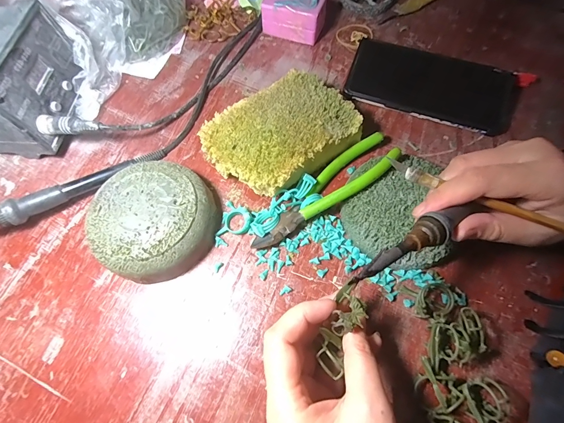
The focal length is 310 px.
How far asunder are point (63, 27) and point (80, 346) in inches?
11.80

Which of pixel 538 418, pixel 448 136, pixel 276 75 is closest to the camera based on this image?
pixel 538 418

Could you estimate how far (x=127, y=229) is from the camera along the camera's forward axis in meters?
0.25

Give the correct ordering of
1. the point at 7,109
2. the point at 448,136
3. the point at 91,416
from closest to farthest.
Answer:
1. the point at 91,416
2. the point at 7,109
3. the point at 448,136

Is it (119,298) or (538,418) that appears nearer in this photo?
(538,418)

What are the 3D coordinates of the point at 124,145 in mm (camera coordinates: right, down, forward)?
(-166, -69, 322)

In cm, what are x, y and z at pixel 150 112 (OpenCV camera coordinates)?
(-14.5, -10.9, 33.9)

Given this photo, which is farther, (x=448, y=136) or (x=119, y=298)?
(x=448, y=136)

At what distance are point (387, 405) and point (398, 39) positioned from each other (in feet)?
1.28

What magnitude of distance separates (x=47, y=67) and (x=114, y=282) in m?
0.22

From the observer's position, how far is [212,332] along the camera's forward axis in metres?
0.25

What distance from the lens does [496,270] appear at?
10.31 inches

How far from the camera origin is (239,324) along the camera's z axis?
0.25 m

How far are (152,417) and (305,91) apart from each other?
0.986 ft

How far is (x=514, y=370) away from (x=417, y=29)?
0.38 metres

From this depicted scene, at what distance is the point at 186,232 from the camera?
24.9 cm

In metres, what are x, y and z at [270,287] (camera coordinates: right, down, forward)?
(-0.010, 0.065, 0.261)

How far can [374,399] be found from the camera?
17.0 cm

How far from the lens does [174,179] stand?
266mm

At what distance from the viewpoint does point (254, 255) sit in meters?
0.27

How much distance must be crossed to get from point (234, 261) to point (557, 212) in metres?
0.24

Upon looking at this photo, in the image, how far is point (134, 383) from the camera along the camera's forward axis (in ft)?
0.77

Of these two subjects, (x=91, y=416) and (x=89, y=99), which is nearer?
(x=91, y=416)
